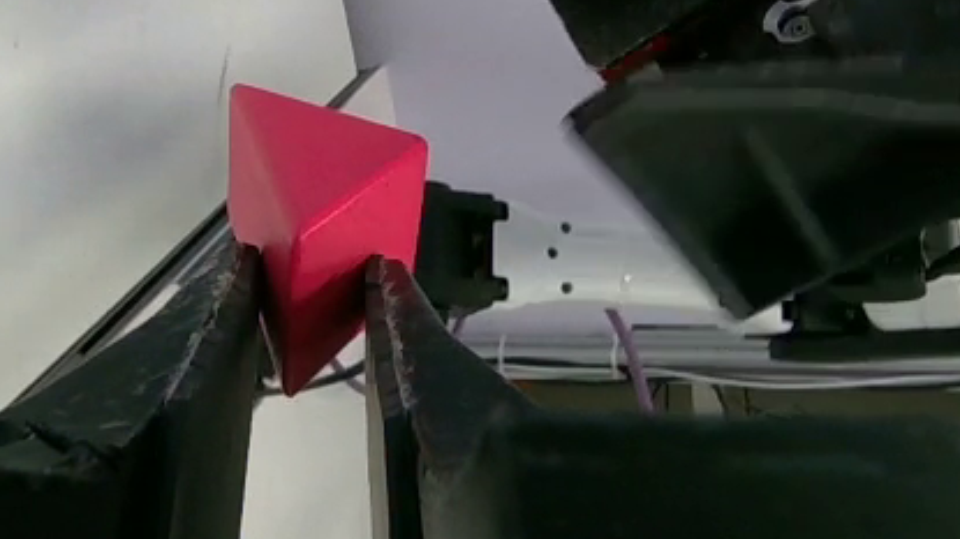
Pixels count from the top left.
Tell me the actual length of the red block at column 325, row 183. 4.4 cm
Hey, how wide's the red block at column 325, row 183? 3.0 cm
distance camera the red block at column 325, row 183 13.9 cm
